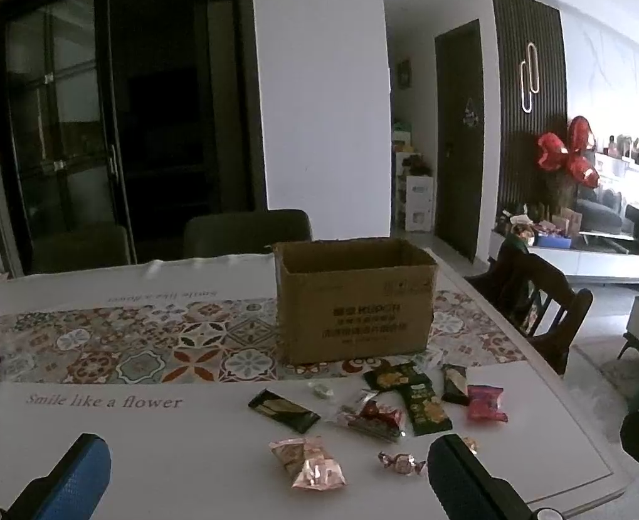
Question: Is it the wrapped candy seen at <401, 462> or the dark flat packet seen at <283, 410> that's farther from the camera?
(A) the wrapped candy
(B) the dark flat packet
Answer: (B) the dark flat packet

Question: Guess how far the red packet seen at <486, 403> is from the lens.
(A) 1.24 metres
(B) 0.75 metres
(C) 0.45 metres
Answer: (C) 0.45 metres

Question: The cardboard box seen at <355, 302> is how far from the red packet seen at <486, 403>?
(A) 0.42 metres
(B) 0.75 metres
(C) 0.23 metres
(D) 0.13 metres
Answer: (C) 0.23 metres

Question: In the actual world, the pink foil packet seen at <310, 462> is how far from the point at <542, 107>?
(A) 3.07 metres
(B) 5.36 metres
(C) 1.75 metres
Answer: (A) 3.07 metres

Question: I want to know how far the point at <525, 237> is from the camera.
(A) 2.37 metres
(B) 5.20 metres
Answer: (A) 2.37 metres

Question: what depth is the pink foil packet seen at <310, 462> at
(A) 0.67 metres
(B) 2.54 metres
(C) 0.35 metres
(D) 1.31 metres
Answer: (C) 0.35 metres

